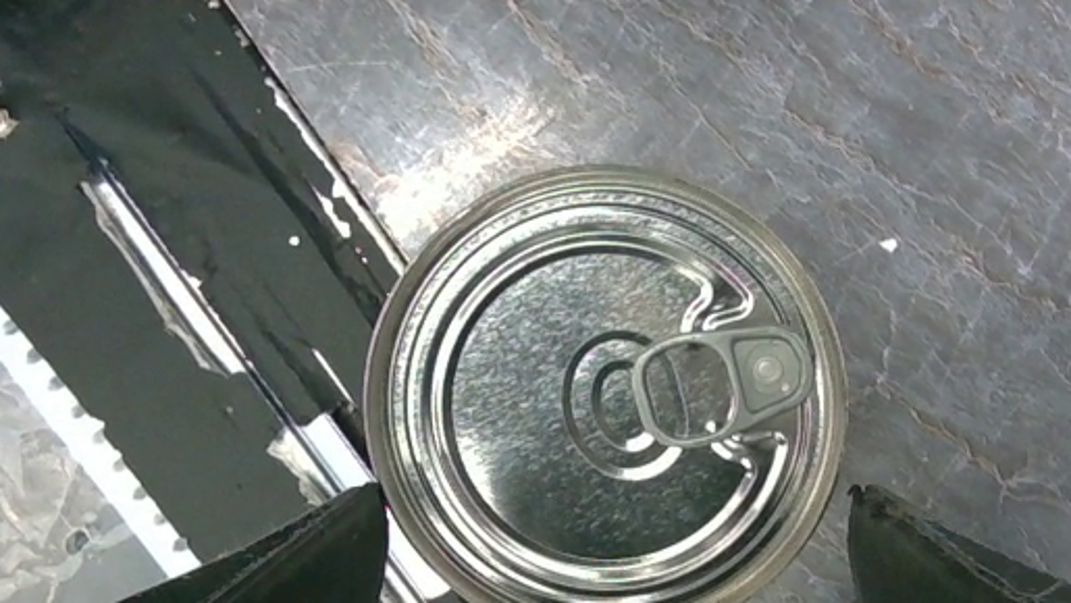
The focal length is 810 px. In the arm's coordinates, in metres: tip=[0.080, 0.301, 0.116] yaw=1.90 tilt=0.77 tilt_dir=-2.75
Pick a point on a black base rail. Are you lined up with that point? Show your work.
Black base rail: pixel (146, 171)
Going straight down, the gripper lands at: (613, 514)
Error right in the image ≈ -0.151 m
Error up in the image ≈ 0.081 m
Image right, in the arm's axes = (cos(yaw), sin(yaw)) = (cos(1.90), sin(1.90)) = (-0.323, 0.946)
Image up, in the arm's axes = (-sin(yaw), cos(yaw)) = (-0.946, -0.323)
Move = error right · image right + error up · image up = -0.151 · (-0.323, 0.946) + 0.081 · (-0.946, -0.323) = (-0.028, -0.169) m
New position = tip + move = (0.080, 0.301) + (-0.028, -0.169) = (0.052, 0.132) m
Length of the move = √((-0.028)² + (-0.169)²) = 0.171 m
Lined up (within 0.02 m)? 0.171 ≥ 0.02, so no
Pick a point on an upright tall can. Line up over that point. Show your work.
Upright tall can: pixel (608, 404)
Going straight down, the gripper lands at: (613, 514)
Error right in the image ≈ -0.001 m
Error up in the image ≈ 0.021 m
Image right, in the arm's axes = (cos(yaw), sin(yaw)) = (cos(1.90), sin(1.90)) = (-0.323, 0.946)
Image up, in the arm's axes = (-sin(yaw), cos(yaw)) = (-0.946, -0.323)
Move = error right · image right + error up · image up = -0.001 · (-0.323, 0.946) + 0.021 · (-0.946, -0.323) = (-0.020, -0.008) m
New position = tip + move = (0.080, 0.301) + (-0.020, -0.008) = (0.060, 0.293) m
Length of the move = √((-0.020)² + (-0.008)²) = 0.022 m
Lined up already (within 0.02 m)? 0.022 ≥ 0.02, so no
